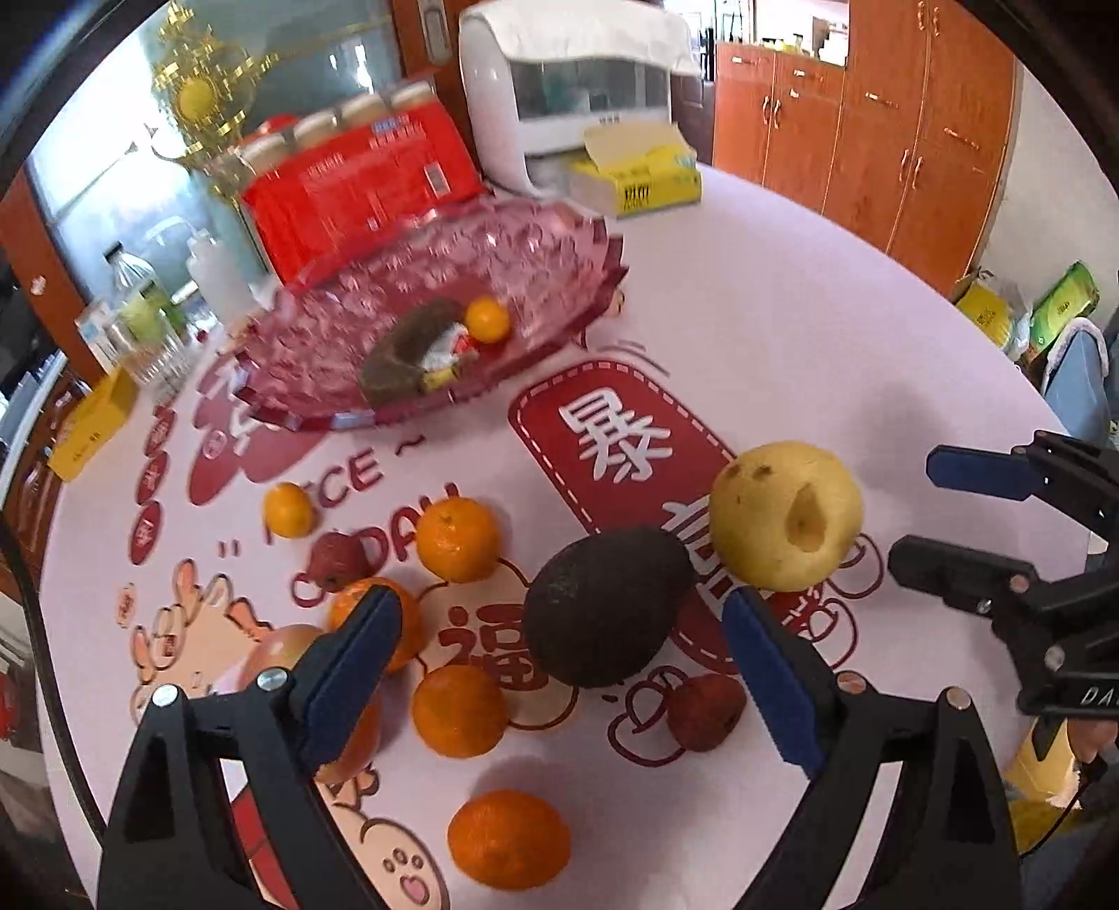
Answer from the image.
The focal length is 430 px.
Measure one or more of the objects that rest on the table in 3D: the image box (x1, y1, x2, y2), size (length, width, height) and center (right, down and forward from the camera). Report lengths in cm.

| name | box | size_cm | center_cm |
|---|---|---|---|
| dark avocado | [522, 527, 695, 688] | [7.2, 4.8, 5.1] | [2.2, 6.2, 16.3] |
| yellow pear | [709, 441, 864, 592] | [6.5, 5.6, 5.8] | [9.8, 3.4, 17.1] |

